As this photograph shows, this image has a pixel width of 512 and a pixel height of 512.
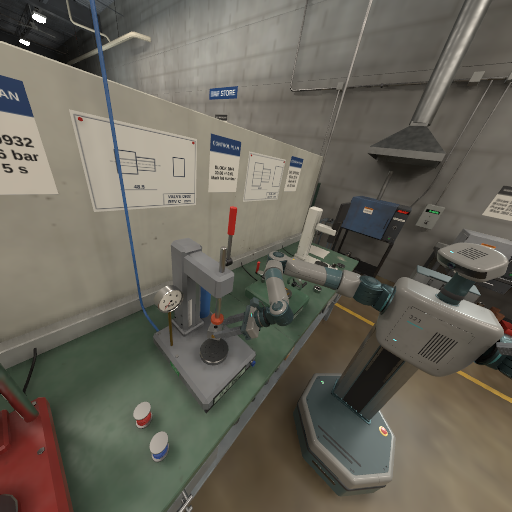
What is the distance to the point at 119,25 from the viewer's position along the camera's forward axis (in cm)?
690.1

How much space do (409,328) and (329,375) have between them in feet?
3.050

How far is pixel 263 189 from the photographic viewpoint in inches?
52.73

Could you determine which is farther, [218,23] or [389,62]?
[218,23]

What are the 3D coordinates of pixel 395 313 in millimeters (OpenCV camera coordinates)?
(567, 234, 746)

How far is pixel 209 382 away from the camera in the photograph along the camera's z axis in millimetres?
625

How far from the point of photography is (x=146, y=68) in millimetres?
6551

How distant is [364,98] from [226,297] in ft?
13.145

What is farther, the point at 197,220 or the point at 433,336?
the point at 197,220

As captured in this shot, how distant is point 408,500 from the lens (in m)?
1.081

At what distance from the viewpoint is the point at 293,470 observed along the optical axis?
111.2 cm

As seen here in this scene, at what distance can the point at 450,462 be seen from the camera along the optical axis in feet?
4.157

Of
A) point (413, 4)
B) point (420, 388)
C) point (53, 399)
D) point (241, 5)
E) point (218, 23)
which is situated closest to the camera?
point (53, 399)

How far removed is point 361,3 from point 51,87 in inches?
182.60

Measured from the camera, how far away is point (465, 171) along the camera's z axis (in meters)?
2.586

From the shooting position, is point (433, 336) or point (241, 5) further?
point (241, 5)

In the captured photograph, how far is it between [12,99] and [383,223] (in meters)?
3.337

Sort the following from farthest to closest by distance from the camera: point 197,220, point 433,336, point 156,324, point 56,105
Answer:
point 197,220, point 156,324, point 433,336, point 56,105

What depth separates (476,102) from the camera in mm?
2379

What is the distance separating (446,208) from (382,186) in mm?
975

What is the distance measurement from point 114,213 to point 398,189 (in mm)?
3907

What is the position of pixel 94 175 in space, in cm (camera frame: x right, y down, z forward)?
(-54.5, -27.2, 61.9)

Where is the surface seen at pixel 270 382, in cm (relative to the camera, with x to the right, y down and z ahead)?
(10.7, 93.1, 135.0)
